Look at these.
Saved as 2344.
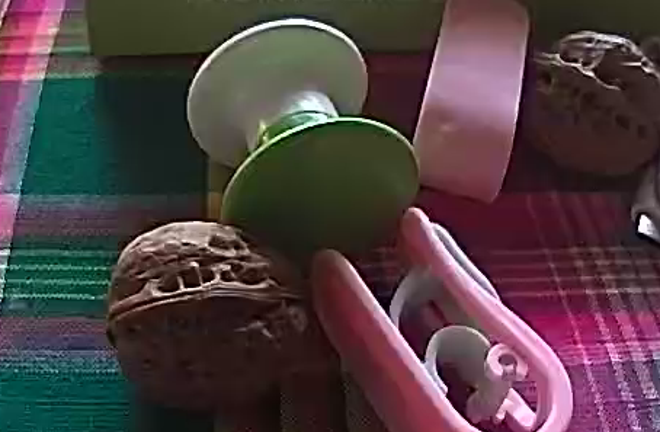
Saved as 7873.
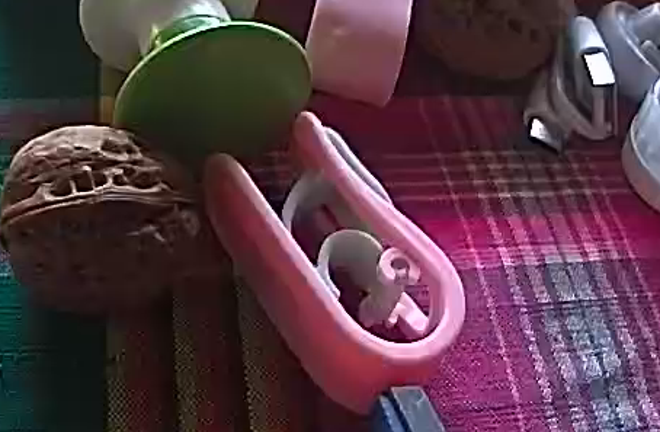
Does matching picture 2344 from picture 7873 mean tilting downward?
no

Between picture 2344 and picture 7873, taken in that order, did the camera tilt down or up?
down

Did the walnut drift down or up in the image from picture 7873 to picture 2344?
down

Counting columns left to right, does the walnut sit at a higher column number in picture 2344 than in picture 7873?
yes

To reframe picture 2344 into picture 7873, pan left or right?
right

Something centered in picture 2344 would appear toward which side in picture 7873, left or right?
left

